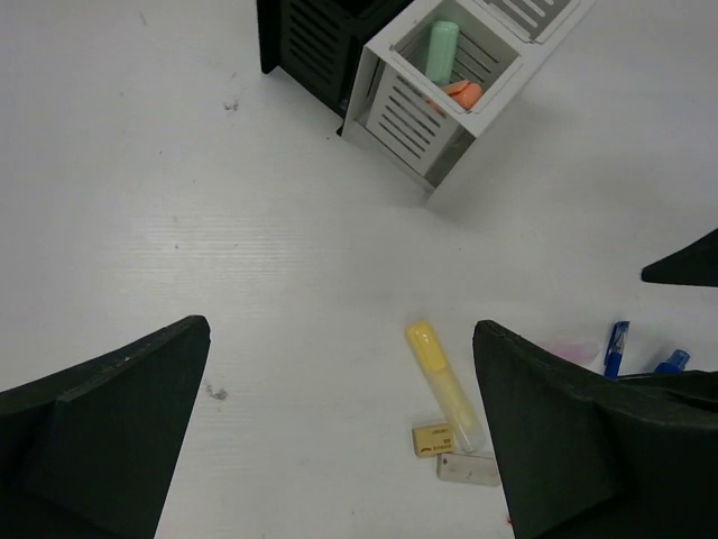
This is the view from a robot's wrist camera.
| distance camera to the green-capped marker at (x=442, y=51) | 14 in. |
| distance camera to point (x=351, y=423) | 15 in. |
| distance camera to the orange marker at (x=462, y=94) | 13 in. |
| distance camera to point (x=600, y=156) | 19 in. |
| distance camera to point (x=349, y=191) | 17 in. |
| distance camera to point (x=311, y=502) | 14 in. |
